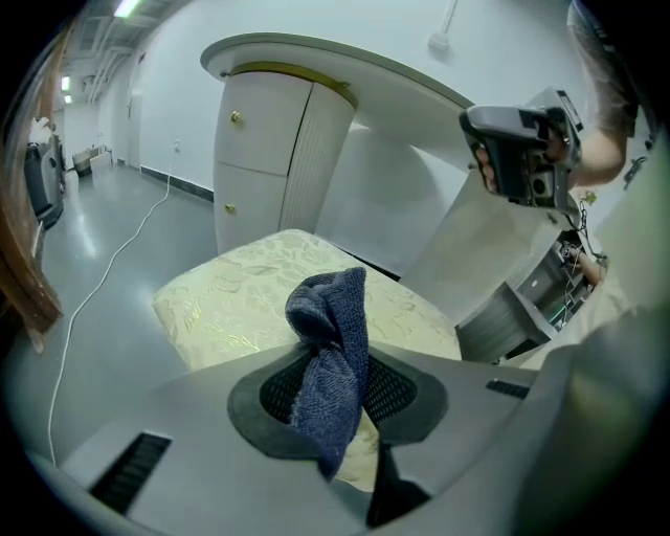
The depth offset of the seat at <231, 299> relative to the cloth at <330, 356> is 5.5 centimeters.
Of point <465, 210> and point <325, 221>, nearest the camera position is point <465, 210>.
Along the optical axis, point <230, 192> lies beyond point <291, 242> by 12.1 centimeters.
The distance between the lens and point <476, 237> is 34.9 centimeters.
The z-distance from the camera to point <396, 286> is 22.5 centimeters.
